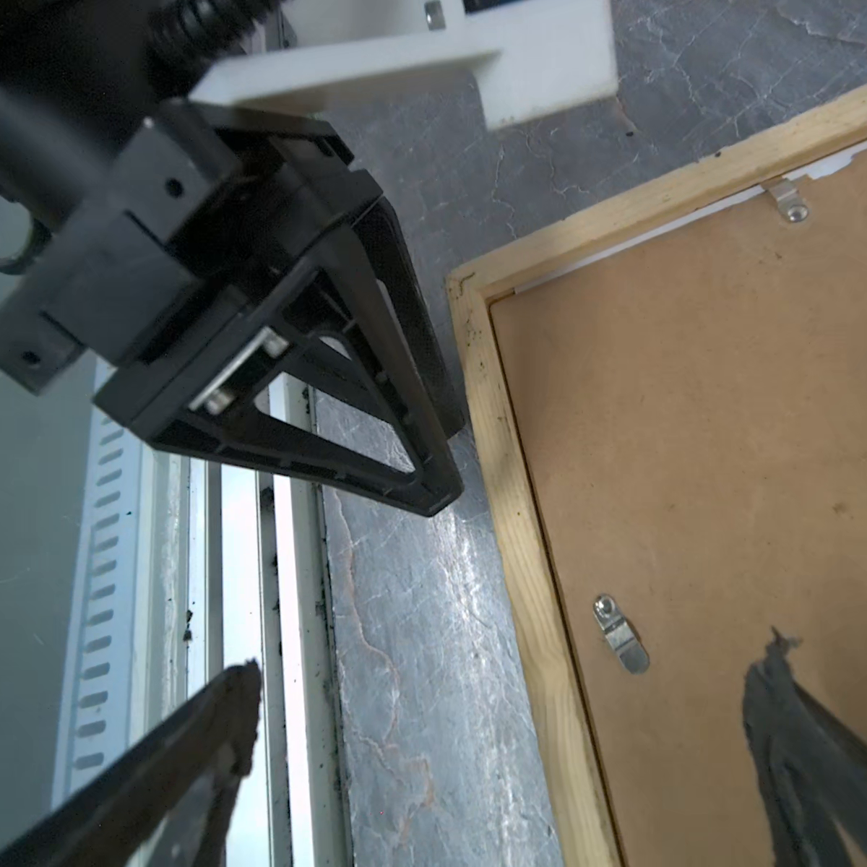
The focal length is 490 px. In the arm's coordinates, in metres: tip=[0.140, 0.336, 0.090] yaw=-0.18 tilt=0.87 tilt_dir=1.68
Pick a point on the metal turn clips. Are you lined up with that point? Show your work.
Metal turn clips: at (619, 633)
Going straight down, the gripper lands at: (556, 665)
Gap right in the picture ~ 0.019 m
Gap up in the picture ~ 0.008 m
Picture right, in the arm's axes = (cos(yaw), sin(yaw)) = (cos(-0.18), sin(-0.18)) = (0.984, -0.179)
Picture up, in the arm's axes = (-sin(yaw), cos(yaw)) = (0.179, 0.984)
Move = gap right * picture right + gap up * picture up = 0.019 * (0.984, -0.179) + 0.008 * (0.179, 0.984) = (0.020, 0.004) m
Goal = tip + move = (0.140, 0.336) + (0.020, 0.004) = (0.160, 0.340) m
Length of the move = sqrt(0.020**2 + 0.004**2) = 0.02040 m
Lined up (within 0.02 m)? 0.02040 >= 0.02, so no
